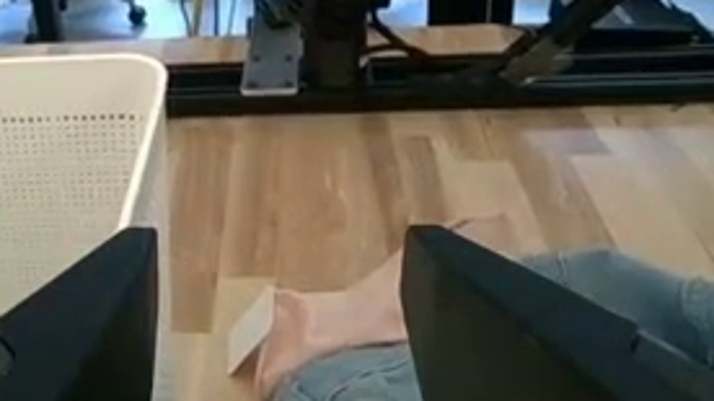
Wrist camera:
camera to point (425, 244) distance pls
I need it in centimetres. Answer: 10.2 cm from the camera.
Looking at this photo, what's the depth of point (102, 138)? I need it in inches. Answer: Estimated at 13.8 in.
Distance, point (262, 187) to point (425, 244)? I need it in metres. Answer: About 0.559 m apart.
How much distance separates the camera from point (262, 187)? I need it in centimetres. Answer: 65.5 cm, roughly.
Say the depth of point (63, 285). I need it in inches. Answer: About 3.3 in.
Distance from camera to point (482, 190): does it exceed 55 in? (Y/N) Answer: N
